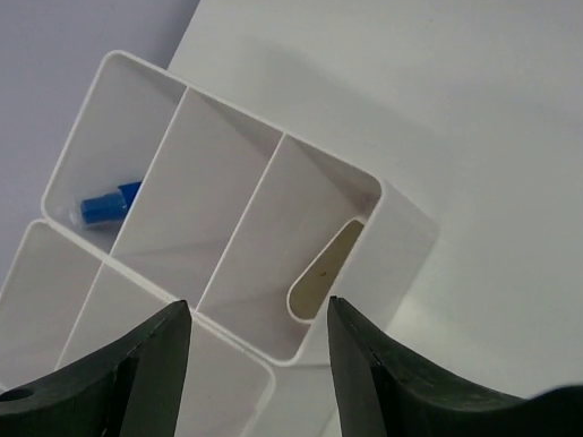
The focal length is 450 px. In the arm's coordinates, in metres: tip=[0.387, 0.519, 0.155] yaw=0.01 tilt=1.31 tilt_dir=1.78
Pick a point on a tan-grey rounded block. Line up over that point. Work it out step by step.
Tan-grey rounded block: at (322, 272)
Where the gripper would land: (402, 352)
Gap right in the picture ~ -0.025 m
Gap up in the picture ~ 0.041 m
Picture right, in the arm's axes = (cos(yaw), sin(yaw)) = (cos(0.01), sin(0.01)) = (1.000, 0.010)
Picture up, in the arm's axes = (-sin(yaw), cos(yaw)) = (-0.010, 1.000)
Move = gap right * picture right + gap up * picture up = -0.025 * (1.000, 0.010) + 0.041 * (-0.010, 1.000) = (-0.025, 0.041) m
New position = tip + move = (0.387, 0.519) + (-0.025, 0.041) = (0.362, 0.560) m
Length of the move = sqrt((-0.025)**2 + 0.041**2) = 0.048 m
Lined up before the move (within 0.02 m)? 0.048 >= 0.02, so no
